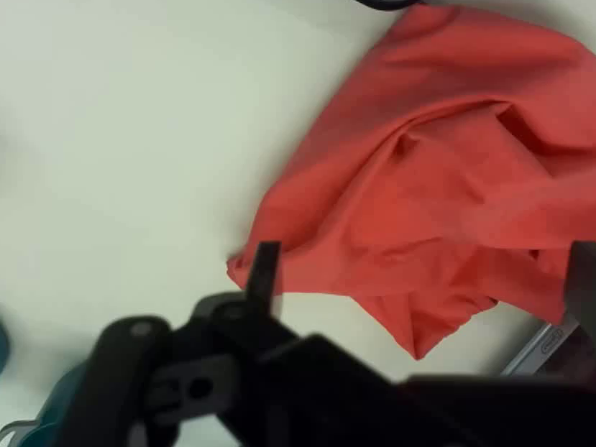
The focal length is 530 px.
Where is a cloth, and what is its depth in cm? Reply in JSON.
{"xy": [451, 175], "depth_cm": 32.1}
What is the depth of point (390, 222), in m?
0.394
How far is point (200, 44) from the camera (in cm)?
38.8
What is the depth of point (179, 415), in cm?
11.3
